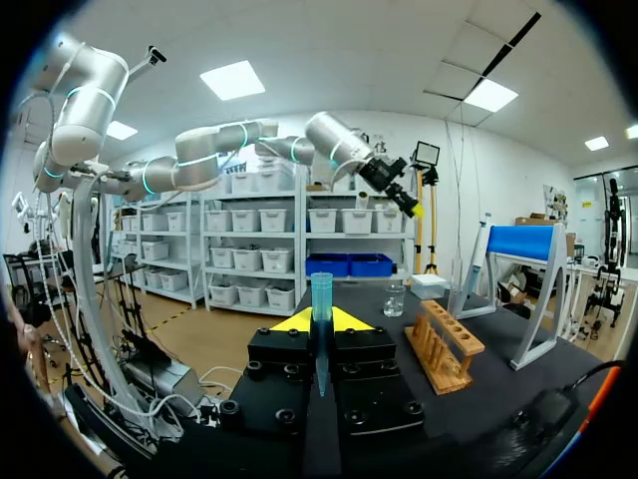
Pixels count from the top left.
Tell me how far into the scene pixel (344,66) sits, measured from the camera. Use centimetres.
Approximately 163.4 cm.
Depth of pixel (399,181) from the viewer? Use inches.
Roughly 78.4 in from the viewpoint.
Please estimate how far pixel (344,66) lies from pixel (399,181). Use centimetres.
Approximately 133.5 cm.
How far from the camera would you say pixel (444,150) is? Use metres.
It's about 2.419 m away.
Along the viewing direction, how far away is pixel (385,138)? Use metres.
2.488 m, roughly.
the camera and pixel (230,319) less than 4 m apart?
yes
